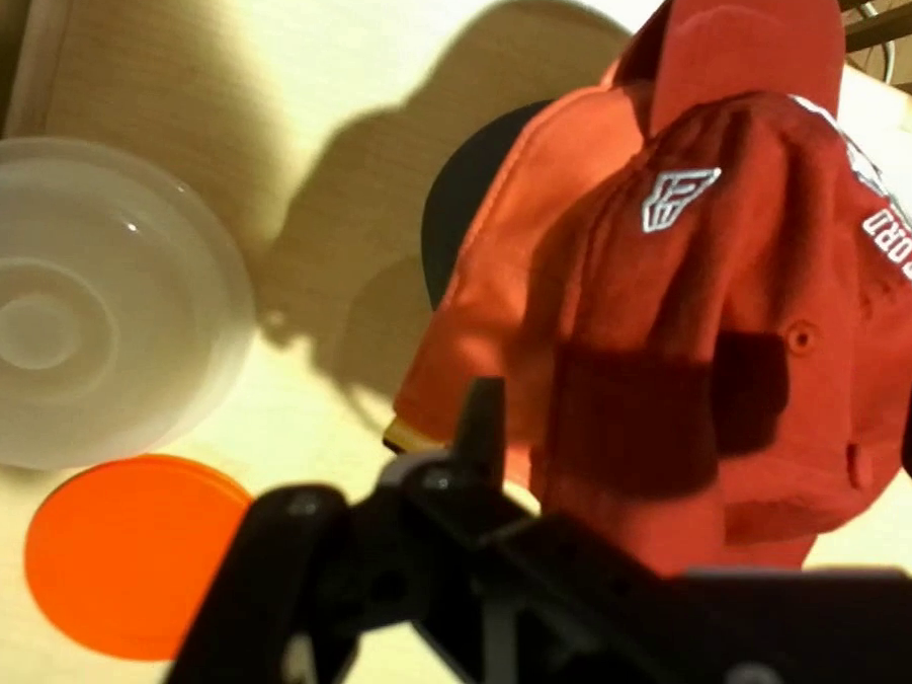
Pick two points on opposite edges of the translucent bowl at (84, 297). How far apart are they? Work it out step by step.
Real size: about 18.9 cm
Edge pixels: (82, 142), (82, 464)
Size in the image = 464 - 142 = 322 px
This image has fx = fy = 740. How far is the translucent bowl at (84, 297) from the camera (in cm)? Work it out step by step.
Depth = focal length * real size / size in the image = 740 * 18.9 / 322 = 43.4 cm
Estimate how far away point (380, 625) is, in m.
0.116
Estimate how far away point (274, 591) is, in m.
0.090
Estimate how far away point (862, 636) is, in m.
0.086
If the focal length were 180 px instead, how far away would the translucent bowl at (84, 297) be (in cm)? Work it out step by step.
Depth = focal length * real size / size in the image = 180 * 18.9 / 322 = 10.6 cm
